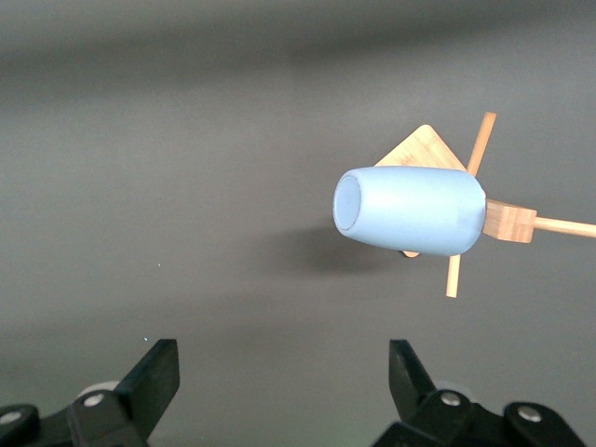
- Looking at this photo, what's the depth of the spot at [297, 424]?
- approx. 26.7 in
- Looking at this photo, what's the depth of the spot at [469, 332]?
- approx. 24.4 in
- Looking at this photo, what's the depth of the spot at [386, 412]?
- approx. 25.9 in
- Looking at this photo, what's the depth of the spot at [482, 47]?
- approx. 21.8 in
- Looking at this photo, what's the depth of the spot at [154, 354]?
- approx. 5.4 in
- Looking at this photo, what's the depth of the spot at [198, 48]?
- approx. 23.5 in
